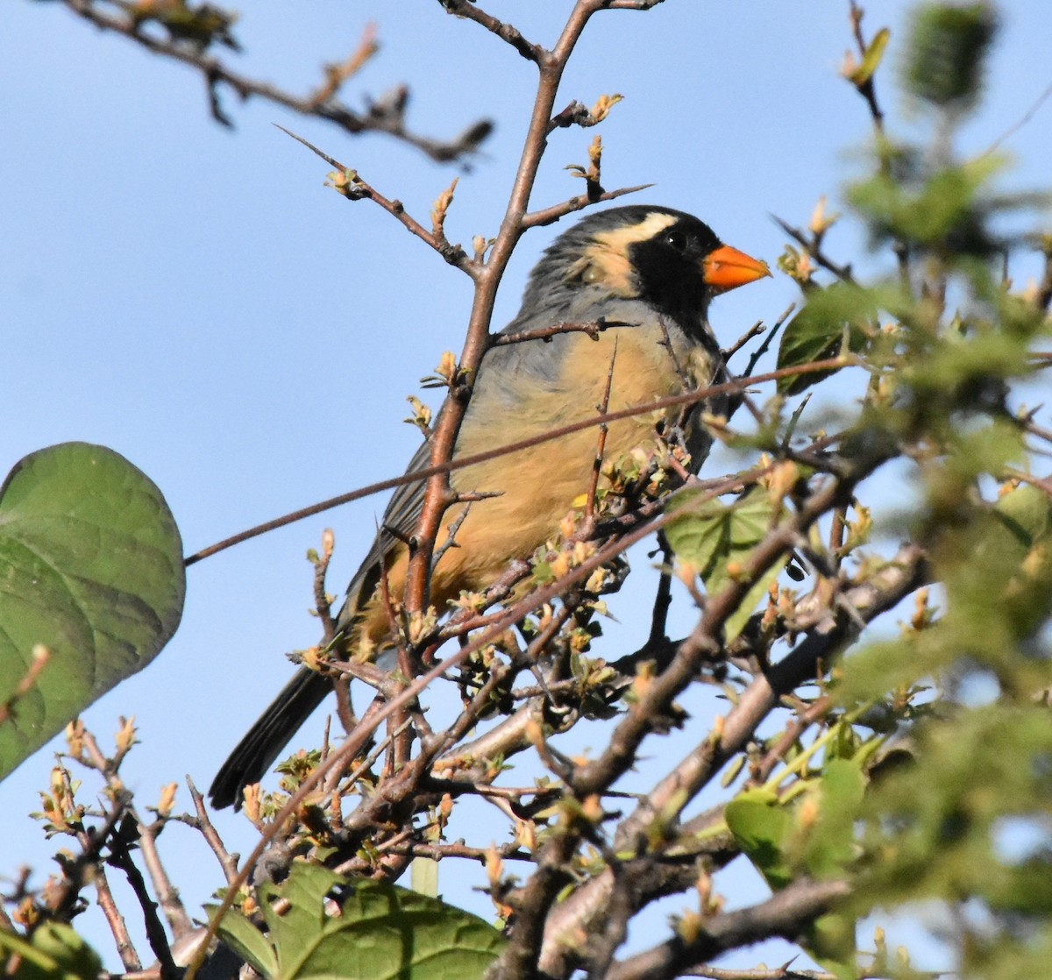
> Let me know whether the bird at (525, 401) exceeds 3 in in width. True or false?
false
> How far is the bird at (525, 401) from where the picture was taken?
19.3 in
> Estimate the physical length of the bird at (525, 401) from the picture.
6.6 in
